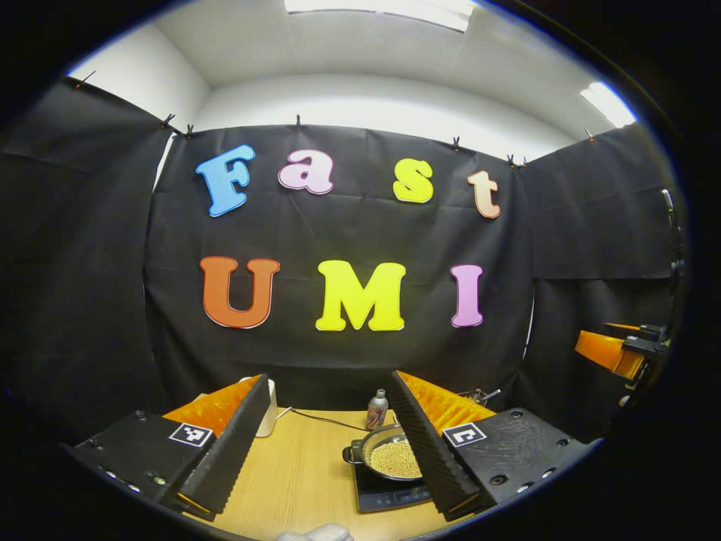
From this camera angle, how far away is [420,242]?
72.5cm

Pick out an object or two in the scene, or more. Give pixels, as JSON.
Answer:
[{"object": "metal pot", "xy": [392, 455]}, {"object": "black induction cooktop", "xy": [387, 496]}, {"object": "wooden table", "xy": [300, 469]}]

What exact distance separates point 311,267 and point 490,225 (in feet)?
2.145

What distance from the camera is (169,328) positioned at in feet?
1.820

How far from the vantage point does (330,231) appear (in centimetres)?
66.7

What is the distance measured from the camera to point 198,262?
1.929 ft

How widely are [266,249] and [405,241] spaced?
408 millimetres

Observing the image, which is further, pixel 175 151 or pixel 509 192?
pixel 509 192

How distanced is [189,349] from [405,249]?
0.763 meters

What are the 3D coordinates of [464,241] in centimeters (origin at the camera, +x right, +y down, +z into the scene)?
(35.1, -11.0, 75.1)

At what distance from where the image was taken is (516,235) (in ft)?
2.592

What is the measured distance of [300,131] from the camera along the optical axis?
646 millimetres

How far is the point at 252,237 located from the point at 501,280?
85.9 centimetres

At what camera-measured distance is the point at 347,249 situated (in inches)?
26.59

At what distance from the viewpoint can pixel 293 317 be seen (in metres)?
0.644

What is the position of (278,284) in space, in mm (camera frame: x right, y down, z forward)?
(-227, 44, 636)
